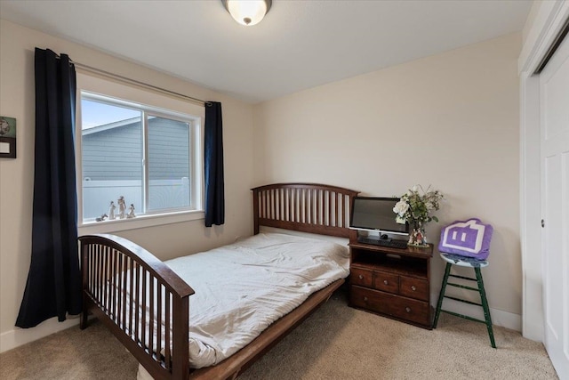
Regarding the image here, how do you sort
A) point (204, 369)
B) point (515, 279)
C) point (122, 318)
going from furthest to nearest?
point (515, 279) > point (122, 318) > point (204, 369)

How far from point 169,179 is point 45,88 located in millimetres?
1308

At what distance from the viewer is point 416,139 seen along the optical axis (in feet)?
8.09

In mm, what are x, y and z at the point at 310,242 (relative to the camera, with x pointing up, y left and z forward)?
(-618, -309, 2855)

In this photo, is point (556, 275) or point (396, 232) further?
point (396, 232)

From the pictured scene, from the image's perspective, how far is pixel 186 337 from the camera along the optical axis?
1056 millimetres

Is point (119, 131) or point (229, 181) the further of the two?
point (229, 181)

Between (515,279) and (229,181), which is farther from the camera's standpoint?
(229,181)

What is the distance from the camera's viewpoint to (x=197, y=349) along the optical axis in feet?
3.68

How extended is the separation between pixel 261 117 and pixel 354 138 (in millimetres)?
1525

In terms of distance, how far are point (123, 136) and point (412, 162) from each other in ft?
9.94

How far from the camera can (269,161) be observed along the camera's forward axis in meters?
3.61

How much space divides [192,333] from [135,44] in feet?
7.70

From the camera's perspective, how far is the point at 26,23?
6.06 ft

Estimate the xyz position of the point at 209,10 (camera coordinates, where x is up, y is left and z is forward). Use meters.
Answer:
(1.27, 0.53, 1.71)

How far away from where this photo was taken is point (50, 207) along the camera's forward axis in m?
1.93

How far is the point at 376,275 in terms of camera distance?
7.48ft

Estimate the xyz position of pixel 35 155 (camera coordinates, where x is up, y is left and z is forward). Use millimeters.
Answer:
(271, 1951, 1896)

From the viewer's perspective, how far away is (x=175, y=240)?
2840 millimetres

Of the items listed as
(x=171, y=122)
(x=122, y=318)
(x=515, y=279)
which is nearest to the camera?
(x=122, y=318)

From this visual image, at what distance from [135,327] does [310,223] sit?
6.96 feet

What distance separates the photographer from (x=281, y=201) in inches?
134

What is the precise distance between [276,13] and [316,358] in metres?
2.49
